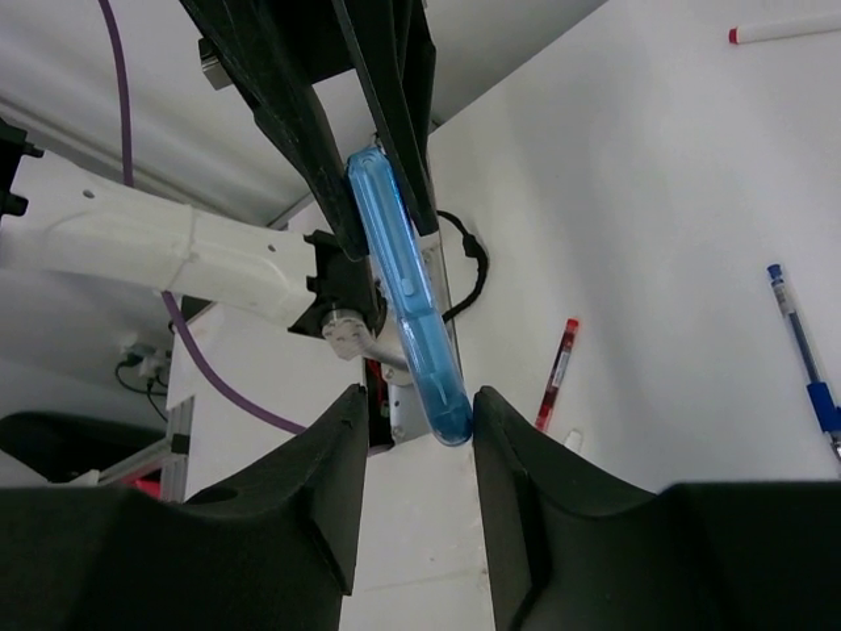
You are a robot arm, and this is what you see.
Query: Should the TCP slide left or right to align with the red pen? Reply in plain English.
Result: Going by the photo, right.
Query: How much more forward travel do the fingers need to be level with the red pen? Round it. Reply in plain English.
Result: 0.17 metres more.
